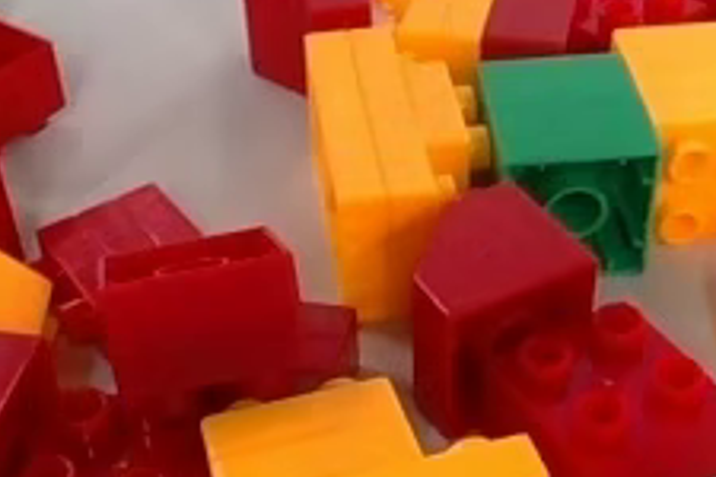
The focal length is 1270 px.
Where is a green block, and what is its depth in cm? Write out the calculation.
Location: (574, 138)
Edges: (497, 172), (655, 160)
Size in pixels = sqrt((655 - 497)^2 + (172 - 160)^2) = 158 px
True size: about 3.0 cm
Distance = focal length * true size / size in pixels = 1270 * 3.0 / 158 = 24.1 cm
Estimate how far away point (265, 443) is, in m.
0.187
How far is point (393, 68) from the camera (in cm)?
26.2
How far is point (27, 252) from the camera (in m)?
0.274
